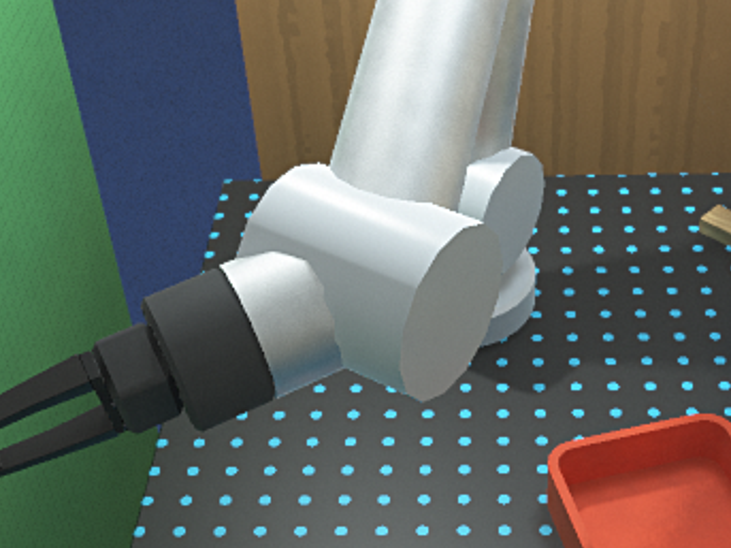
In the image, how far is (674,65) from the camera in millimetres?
1398

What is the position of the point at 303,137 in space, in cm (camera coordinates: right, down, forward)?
(-6.8, -15.1, 148.9)

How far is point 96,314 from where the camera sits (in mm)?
1282

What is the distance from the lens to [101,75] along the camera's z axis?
109.29 inches

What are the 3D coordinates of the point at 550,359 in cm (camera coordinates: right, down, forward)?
(14.5, 6.7, 104.1)

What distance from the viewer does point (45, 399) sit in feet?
2.09

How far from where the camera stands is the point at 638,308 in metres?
1.08

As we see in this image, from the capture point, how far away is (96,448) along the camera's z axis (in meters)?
1.27

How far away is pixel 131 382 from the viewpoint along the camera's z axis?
0.65 metres

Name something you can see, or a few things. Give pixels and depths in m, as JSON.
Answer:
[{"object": "tray", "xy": [668, 521], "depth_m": 0.903}]

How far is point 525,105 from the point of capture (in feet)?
4.73
